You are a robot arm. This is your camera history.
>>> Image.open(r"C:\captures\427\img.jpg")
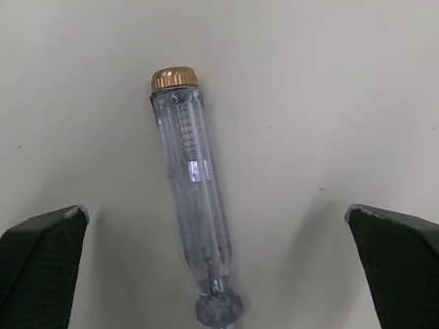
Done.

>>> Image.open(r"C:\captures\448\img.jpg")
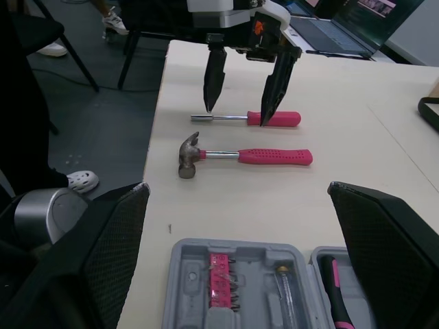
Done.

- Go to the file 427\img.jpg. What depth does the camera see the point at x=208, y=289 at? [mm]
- Around 105 millimeters.
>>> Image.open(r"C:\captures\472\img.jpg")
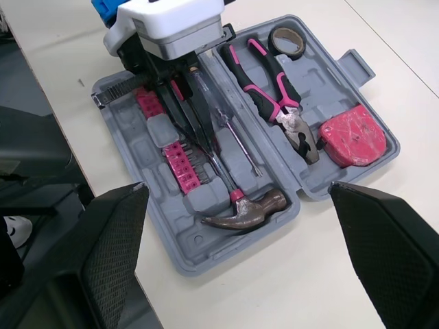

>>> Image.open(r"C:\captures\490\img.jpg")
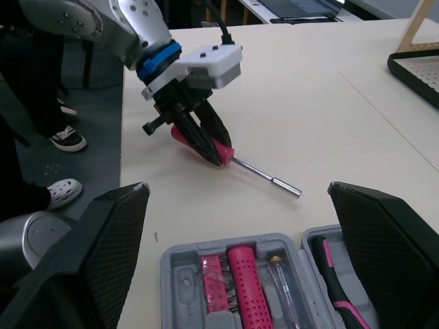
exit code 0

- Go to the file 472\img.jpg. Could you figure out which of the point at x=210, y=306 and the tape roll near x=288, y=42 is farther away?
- The tape roll near x=288, y=42.
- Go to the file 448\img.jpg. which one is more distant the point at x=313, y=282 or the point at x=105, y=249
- The point at x=313, y=282.
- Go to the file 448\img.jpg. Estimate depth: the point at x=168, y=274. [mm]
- Around 224 millimeters.
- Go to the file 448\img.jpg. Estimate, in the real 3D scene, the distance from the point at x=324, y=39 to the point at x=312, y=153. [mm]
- Around 746 millimeters.
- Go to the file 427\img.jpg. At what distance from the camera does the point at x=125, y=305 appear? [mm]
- Around 105 millimeters.
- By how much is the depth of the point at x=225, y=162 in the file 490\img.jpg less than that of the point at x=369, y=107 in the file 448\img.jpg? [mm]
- 190 millimeters.
